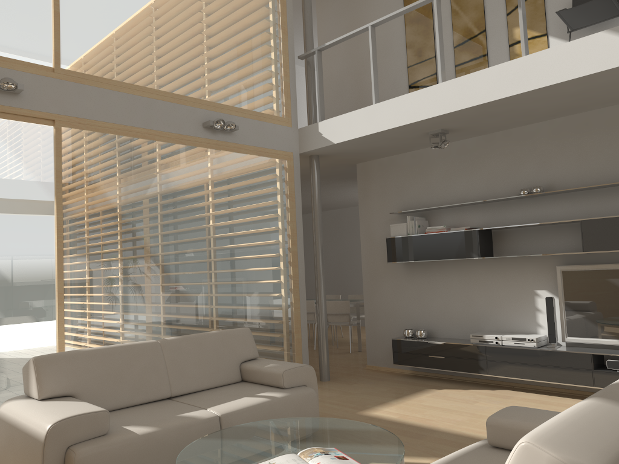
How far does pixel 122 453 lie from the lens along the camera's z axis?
9.83 feet

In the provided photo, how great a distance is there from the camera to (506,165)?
569 cm

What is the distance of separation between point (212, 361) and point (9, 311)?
158cm

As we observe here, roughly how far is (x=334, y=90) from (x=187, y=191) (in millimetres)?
3142

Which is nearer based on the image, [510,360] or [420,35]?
[510,360]

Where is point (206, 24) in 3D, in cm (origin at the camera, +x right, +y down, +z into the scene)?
(-107, -216, 558)

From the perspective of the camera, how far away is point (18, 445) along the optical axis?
312 cm

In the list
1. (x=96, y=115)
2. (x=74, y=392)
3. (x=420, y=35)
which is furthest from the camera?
(x=420, y=35)

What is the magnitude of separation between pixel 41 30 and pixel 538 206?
191 inches

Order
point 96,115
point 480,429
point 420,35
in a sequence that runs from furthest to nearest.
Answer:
point 420,35
point 96,115
point 480,429

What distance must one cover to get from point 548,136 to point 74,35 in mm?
4540

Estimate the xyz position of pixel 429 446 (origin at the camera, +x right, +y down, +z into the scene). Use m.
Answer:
(0.87, 1.56, 3.88)

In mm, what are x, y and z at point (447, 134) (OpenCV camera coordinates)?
(1480, -1050, 5768)

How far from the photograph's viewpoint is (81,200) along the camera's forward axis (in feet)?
14.8

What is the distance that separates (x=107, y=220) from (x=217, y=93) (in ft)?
6.01

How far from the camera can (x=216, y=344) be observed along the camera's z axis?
4.34 meters

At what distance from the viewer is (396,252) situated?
6314 mm

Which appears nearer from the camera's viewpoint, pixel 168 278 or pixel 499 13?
pixel 168 278

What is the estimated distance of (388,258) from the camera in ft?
21.0

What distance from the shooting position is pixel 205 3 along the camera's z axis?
5.60 meters

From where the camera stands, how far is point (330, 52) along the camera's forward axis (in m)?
7.55

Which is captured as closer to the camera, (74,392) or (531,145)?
(74,392)

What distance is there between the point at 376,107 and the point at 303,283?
2.16 meters
